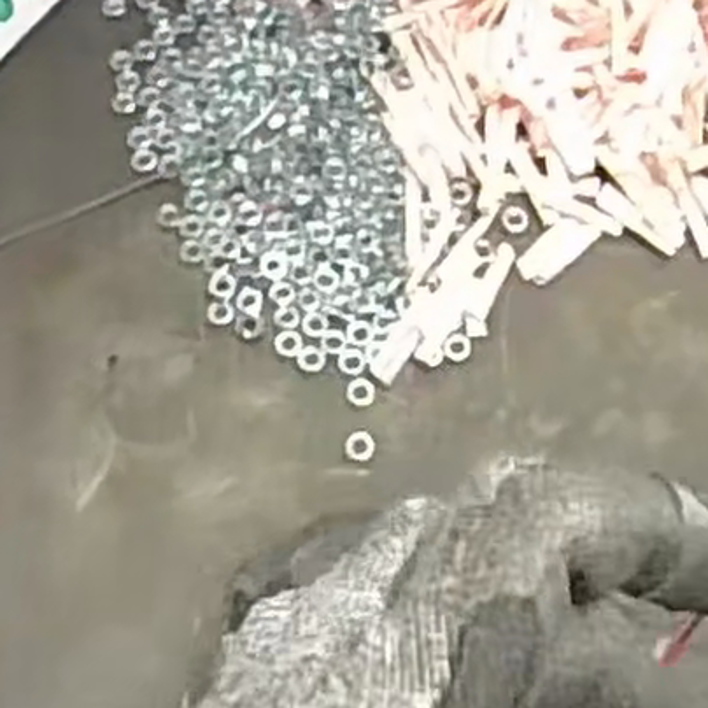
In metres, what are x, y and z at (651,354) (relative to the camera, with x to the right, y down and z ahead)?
(0.075, 0.000, 0.318)

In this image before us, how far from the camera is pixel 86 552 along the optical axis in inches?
11.79

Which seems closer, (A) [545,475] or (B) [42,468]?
(A) [545,475]

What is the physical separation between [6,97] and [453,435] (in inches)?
6.11

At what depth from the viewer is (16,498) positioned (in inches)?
11.88

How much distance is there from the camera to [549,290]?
1.057ft

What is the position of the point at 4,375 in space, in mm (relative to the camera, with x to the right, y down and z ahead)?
(-87, 5, 312)

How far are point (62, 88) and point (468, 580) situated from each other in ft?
0.706

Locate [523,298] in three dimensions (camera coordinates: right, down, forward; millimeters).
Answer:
(44, -15, 321)

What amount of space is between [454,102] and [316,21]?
50mm

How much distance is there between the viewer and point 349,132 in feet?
1.089

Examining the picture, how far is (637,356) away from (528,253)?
38 millimetres

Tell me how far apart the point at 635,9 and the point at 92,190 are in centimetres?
15.4

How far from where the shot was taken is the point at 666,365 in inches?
12.48

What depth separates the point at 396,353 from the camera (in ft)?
1.029

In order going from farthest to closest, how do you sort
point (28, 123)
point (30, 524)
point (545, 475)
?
point (28, 123)
point (30, 524)
point (545, 475)

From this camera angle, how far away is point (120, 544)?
0.986 feet

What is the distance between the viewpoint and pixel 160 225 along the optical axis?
1.078 feet

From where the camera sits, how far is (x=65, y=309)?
1.048 ft

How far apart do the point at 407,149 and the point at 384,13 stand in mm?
45

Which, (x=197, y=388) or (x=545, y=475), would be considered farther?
(x=197, y=388)

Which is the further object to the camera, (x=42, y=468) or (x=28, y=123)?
(x=28, y=123)

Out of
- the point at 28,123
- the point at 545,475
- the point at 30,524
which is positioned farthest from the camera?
the point at 28,123
